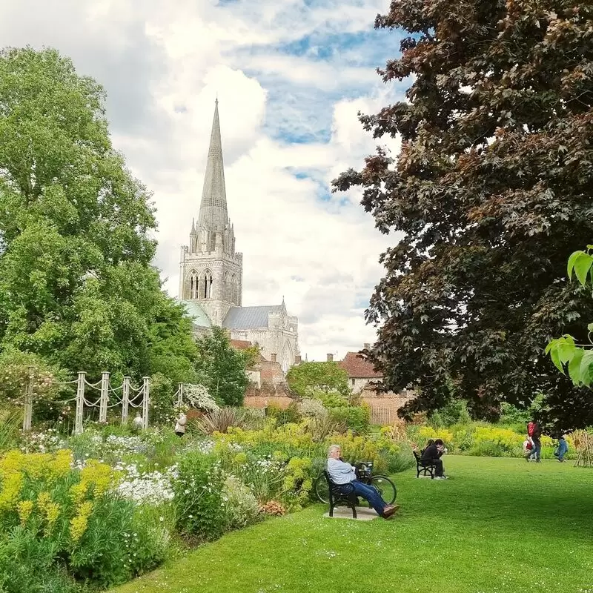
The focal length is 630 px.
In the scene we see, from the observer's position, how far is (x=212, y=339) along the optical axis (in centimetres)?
3416

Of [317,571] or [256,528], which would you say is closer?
[317,571]

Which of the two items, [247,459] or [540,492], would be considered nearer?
[247,459]

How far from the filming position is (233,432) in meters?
16.5

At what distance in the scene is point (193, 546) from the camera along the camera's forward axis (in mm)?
8156

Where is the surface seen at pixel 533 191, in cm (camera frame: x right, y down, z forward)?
(320, -142, 851)

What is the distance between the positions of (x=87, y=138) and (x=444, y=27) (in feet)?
57.7

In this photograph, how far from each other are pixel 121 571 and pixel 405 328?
5379 mm

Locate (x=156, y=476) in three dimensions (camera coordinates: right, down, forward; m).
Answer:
(-2.02, 2.61, 9.10)

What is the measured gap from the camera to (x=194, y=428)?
21.9 metres

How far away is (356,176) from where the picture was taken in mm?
11734

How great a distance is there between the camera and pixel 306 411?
27312 millimetres

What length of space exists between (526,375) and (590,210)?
8.05 feet

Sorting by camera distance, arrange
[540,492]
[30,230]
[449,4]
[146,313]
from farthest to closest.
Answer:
[146,313] > [30,230] > [540,492] > [449,4]

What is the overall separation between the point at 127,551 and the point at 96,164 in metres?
19.7

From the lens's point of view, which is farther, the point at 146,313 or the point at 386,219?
the point at 146,313

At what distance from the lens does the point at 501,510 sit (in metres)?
11.6

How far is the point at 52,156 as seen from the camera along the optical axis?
2234 cm

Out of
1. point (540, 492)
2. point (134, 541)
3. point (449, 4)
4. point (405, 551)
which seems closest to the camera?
point (134, 541)

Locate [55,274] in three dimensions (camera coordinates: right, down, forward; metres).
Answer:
(-8.34, -0.76, 21.77)

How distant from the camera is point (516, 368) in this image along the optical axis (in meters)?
9.02

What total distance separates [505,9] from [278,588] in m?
9.40

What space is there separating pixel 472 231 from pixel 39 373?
13.1m
